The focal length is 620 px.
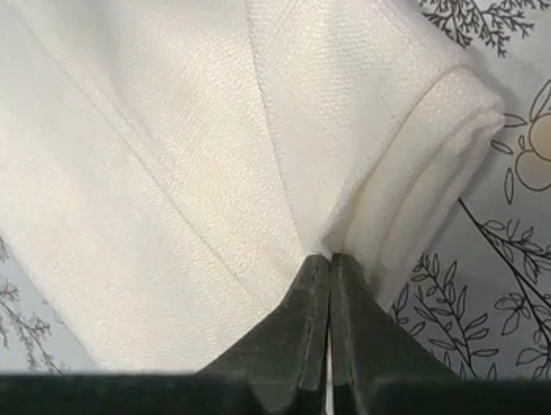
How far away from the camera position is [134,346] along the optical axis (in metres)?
0.208

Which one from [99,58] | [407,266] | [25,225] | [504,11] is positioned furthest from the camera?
[25,225]

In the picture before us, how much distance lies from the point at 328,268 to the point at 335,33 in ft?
0.166

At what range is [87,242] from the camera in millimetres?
218

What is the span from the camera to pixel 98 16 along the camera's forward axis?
18.9 centimetres

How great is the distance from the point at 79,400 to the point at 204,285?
14.9cm

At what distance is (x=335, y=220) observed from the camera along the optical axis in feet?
0.459

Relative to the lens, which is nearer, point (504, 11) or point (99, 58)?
point (504, 11)

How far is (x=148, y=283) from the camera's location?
20.1 centimetres

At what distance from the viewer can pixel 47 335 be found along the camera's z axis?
0.274m

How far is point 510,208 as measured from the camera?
0.125 metres

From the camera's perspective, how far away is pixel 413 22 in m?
0.123

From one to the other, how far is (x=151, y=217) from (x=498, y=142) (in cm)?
11.1

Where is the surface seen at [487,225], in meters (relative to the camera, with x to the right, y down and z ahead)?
(0.046, 0.004, 0.129)

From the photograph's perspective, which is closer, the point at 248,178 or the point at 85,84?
the point at 248,178

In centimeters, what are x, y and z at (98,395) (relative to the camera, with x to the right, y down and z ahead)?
(-1.0, 1.0, 3.5)

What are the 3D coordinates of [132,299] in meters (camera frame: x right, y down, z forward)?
(-0.046, 0.030, 0.207)

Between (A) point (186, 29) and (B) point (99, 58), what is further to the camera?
(B) point (99, 58)

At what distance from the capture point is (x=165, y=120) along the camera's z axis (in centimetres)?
17.9

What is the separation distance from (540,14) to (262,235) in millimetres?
86

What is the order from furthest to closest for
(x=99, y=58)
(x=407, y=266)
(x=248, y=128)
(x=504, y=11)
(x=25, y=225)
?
(x=25, y=225)
(x=99, y=58)
(x=248, y=128)
(x=407, y=266)
(x=504, y=11)

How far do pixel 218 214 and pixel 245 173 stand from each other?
0.053ft

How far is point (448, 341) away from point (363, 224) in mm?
35
